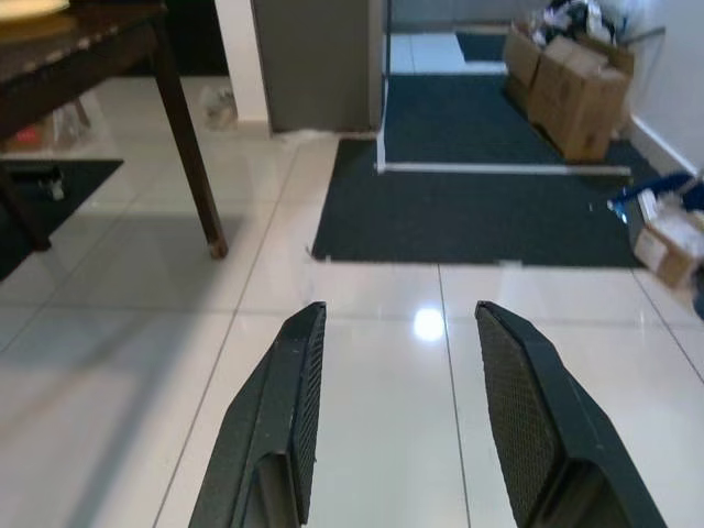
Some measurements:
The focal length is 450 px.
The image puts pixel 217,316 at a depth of 111.0 cm.
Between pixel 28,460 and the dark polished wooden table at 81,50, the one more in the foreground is the dark polished wooden table at 81,50.
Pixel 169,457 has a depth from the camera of 83.3 cm.
